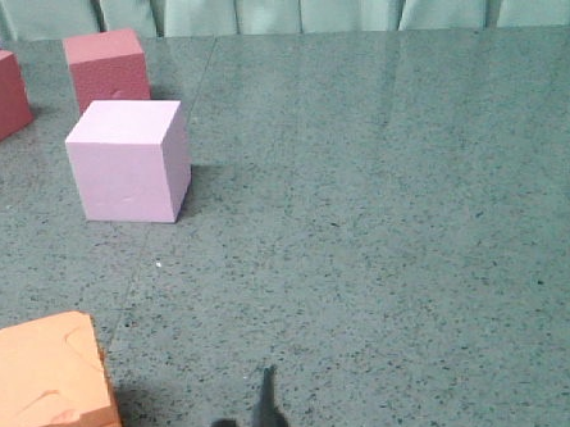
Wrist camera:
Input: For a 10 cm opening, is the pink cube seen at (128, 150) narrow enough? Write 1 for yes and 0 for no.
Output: 1
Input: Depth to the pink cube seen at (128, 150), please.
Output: From where the picture was taken, the pink cube seen at (128, 150) is about 39.5 cm away.
